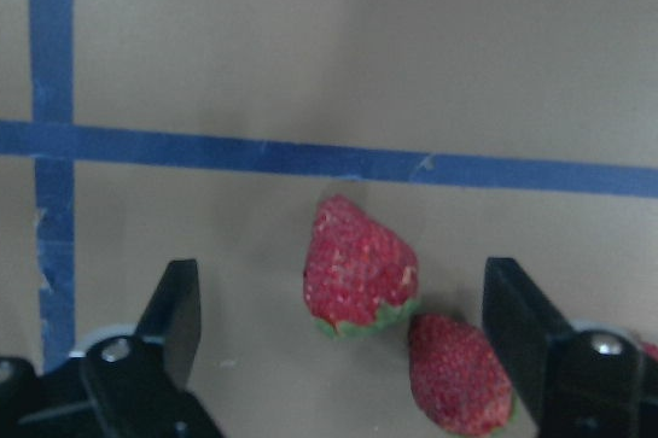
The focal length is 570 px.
Would you say the end effector should go up or down, in its camera view, to point directly at the red strawberry at (361, 268)?

up

